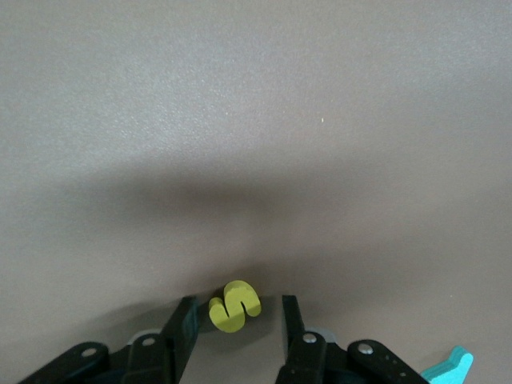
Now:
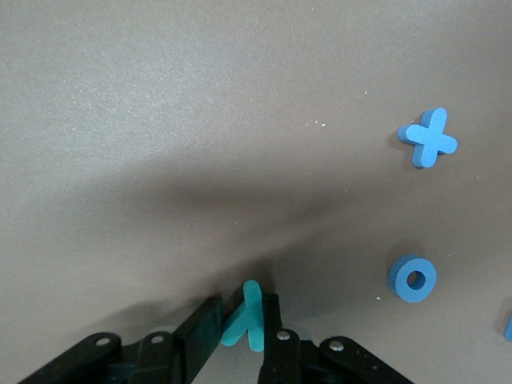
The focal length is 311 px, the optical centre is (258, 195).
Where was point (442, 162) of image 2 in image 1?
out of view
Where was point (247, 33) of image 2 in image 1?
[482, 150]
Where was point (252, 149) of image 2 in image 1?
[472, 240]
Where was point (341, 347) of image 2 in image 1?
on the gripper
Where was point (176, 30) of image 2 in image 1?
[434, 147]
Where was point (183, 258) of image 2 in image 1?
[411, 326]
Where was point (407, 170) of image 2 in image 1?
out of view
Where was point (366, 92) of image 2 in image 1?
out of view
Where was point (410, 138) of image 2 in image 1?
out of view
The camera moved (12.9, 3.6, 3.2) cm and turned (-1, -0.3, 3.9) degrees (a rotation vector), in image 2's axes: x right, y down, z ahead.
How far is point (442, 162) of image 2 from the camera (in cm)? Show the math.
In image 1: out of view, so can't triangulate
Depth: about 16.5 cm
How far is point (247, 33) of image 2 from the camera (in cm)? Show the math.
In image 1: (482, 150)
Lens distortion: small
Corrected for the turn = (482, 150) rotated by (1, 0.3, -3.9) degrees = (481, 129)
Shift in x = 481 - 247 = 234 px
Pixels from centre = 481 - 258 = 223 px
Depth = (focal length * move right - pixels from centre * move ahead) / shift = (311 * 12.9 - 223 * 3.2) / 234 = (4011.9 - 713.6) / 234 = 3298.3 / 234 = 14.1 cm
